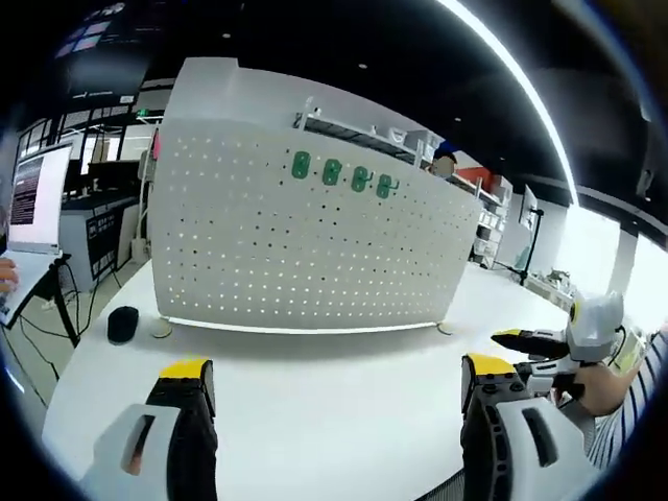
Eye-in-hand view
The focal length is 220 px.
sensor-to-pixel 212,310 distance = 14.0 inches
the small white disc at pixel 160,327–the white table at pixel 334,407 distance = 13.6 inches
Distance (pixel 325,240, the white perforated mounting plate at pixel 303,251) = 1.6 inches
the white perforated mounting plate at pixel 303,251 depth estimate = 14.8 inches
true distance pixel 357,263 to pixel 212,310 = 11.4 inches
